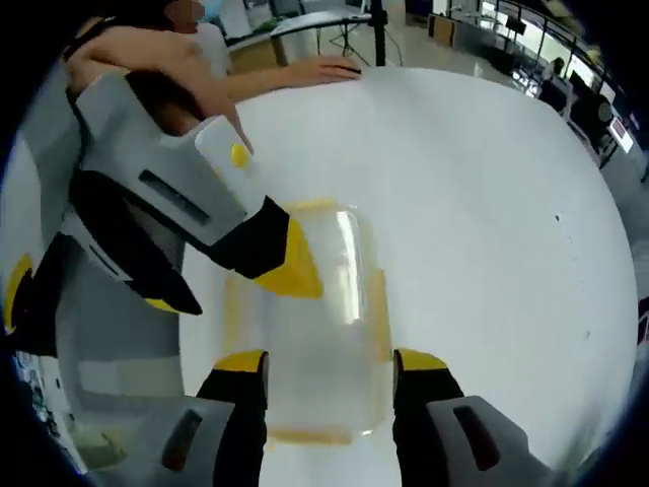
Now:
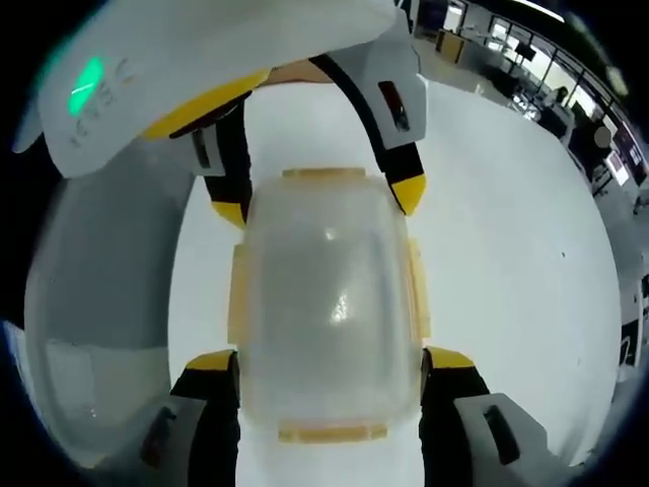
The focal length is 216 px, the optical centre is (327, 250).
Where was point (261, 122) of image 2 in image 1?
[250, 129]
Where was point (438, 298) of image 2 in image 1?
[406, 260]
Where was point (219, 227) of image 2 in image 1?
hidden
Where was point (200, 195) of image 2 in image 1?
hidden
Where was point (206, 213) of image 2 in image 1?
hidden
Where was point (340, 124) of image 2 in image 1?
[316, 121]
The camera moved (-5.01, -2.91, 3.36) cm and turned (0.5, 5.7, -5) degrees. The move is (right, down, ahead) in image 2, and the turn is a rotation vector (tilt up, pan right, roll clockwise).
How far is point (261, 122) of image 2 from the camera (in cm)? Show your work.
Same point in image 1: (250, 129)
Lens distortion: too large to triangulate
Depth by eye ≈ 29.3 cm
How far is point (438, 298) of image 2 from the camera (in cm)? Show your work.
Same point in image 1: (406, 260)
Lens distortion: too large to triangulate
Depth by eye ≈ 18.8 cm
